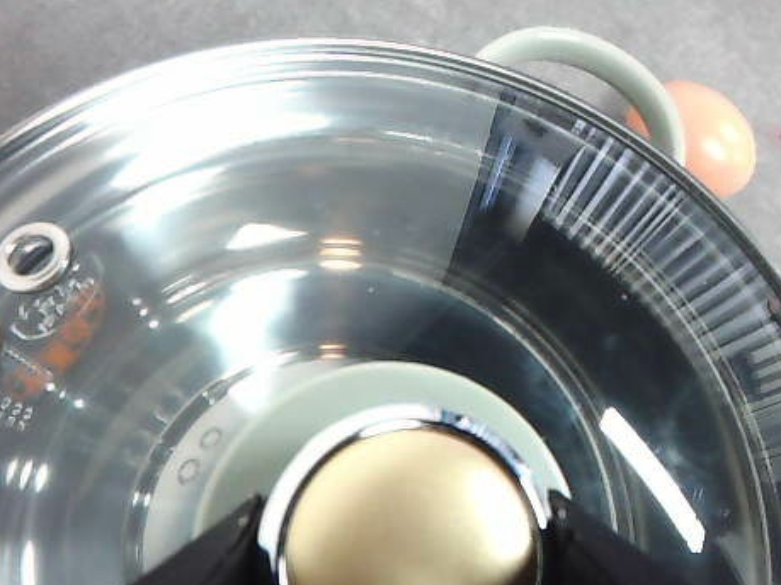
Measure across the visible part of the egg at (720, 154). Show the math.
Actual size ≈ 5.4 cm
Edges: (703, 85), (731, 194)
Size in pixels = sqrt((731 - 703)^2 + (194 - 85)^2) = 113 px
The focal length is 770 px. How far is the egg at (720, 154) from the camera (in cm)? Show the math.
Depth = focal length * actual size / size in pixels = 770 * 5.4 / 113 = 36.8 cm
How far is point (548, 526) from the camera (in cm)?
11.6
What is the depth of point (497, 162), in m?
0.207
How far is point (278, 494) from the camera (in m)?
0.112
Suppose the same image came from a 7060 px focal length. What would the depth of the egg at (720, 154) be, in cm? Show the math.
Depth = focal length * actual size / size in pixels = 7060 * 5.4 / 113 = 337.4 cm
